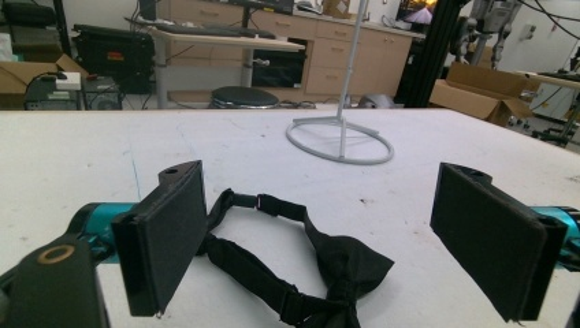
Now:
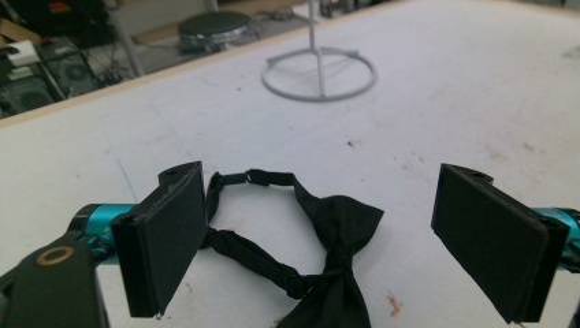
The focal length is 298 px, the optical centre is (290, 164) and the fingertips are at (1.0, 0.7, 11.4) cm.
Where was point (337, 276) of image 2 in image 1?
[339, 307]
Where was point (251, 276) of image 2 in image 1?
[243, 295]
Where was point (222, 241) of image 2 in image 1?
[220, 248]
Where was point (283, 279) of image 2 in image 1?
[280, 296]
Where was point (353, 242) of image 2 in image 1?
[360, 281]
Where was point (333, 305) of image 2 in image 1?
out of view
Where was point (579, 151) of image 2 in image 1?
out of view
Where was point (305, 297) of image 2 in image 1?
[300, 324]
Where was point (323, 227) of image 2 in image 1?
[330, 260]
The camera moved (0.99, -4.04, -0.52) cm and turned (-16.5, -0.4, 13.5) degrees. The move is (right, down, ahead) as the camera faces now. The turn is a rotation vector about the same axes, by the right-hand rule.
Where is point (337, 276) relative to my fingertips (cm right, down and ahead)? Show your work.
Same point in image 1: (339, 307)
Lens distortion: small
With the camera's turn undone = (339, 307) rotated by (16.5, 0.4, -13.5) degrees = (357, 199)
Disparity in y = 199 - 276 = -77 px
Pixels from centre = 199 - 164 = 35 px
Depth = (focal length * move down - pixels from centre * move ahead) / disparity = (298 * (-4.04) - 35 * (-0.52)) / (-77) = (-1203.92 - (-18.2)) / (-77) = -1185.72 / (-77) = 15.4 cm
Right of the camera = (x - centre x) * depth / focal length = (337 - 290) * 15.4 / 298 = 2.4 cm
Down from the camera = (y - centre y) * depth / focal length = (276 - 164) * 15.4 / 298 = 5.8 cm
From the fingertips = (right, down, depth) - fingertips = (2.4, 5.8, 15.4) - (1.0, 0.7, 11.4) = (1.4, 5.1, 4.0) cm
Between the fingers? no
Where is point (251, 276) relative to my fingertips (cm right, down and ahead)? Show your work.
Same point in image 1: (243, 295)
Lens distortion: small
With the camera's turn undone = (243, 295) rotated by (16.5, 0.4, -13.5) degrees = (269, 209)
Disparity in y = 209 - 276 = -67 px
Pixels from centre = 209 - 164 = 45 px
Depth = (focal length * move down - pixels from centre * move ahead) / disparity = (298 * (-4.04) - 45 * (-0.52)) / (-67) = (-1203.92 - (-23.4)) / (-67) = -1180.52 / (-67) = 17.6 cm
Right of the camera = (x - centre x) * depth / focal length = (251 - 290) * 17.6 / 298 = -2.3 cm
Down from the camera = (y - centre y) * depth / focal length = (276 - 164) * 17.6 / 298 = 6.6 cm
From the fingertips = (right, down, depth) - fingertips = (-2.3, 6.6, 17.6) - (1.0, 0.7, 11.4) = (-3.3, 5.9, 6.2) cm
Between the fingers? no
